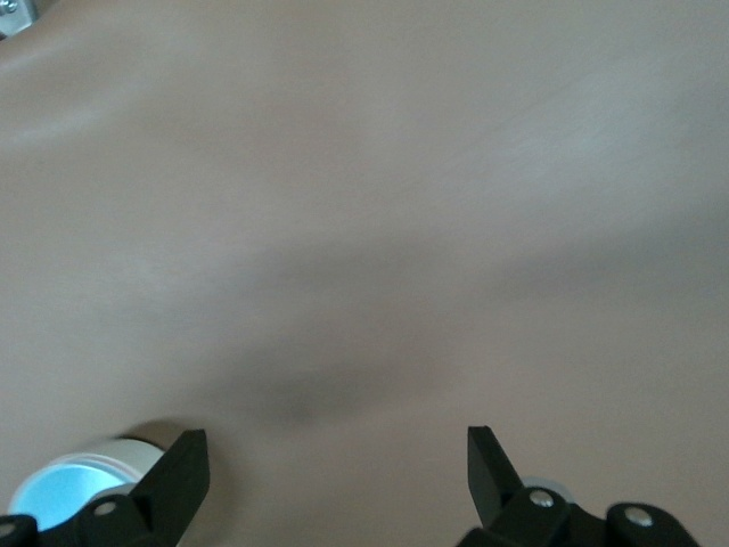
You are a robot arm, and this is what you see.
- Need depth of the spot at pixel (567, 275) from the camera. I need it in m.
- 0.300 meters.
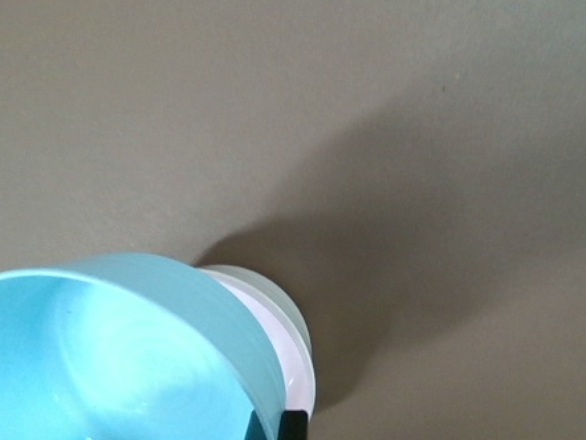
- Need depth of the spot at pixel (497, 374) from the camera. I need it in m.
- 0.272 meters.
